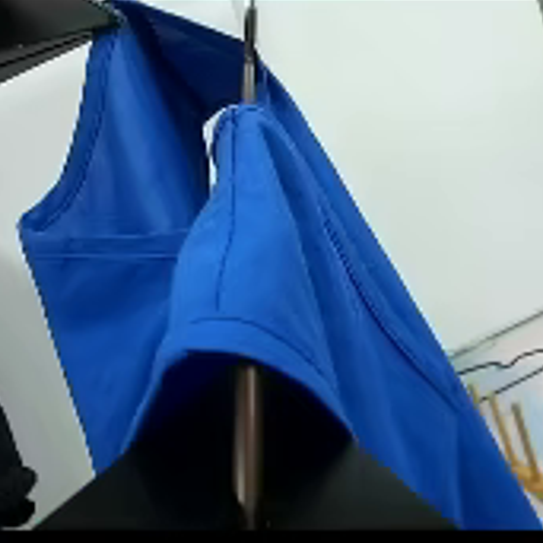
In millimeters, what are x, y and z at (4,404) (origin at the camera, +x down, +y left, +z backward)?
(202, 404, -1084)

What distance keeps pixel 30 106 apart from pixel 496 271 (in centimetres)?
74.2

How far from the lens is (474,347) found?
1.149 meters

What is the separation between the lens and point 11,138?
101.3 centimetres

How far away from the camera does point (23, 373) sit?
3.559 ft

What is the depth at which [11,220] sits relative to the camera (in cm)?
103.5

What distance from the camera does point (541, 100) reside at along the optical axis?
1.131m

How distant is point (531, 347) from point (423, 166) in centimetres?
30.9

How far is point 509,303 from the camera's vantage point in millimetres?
1178

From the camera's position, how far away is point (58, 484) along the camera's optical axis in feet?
3.725

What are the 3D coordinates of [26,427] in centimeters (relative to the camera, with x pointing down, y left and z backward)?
(24.0, 37.7, -110.2)

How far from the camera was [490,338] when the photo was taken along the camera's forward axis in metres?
1.156

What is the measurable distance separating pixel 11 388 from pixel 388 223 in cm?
62.1

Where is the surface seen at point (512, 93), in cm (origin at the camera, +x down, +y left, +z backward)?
(-26.4, -35.8, -111.4)

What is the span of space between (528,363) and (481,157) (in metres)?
0.316

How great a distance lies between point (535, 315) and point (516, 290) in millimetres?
53

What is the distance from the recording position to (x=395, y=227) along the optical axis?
110.3 cm

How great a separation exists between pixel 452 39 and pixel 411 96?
9.9 centimetres
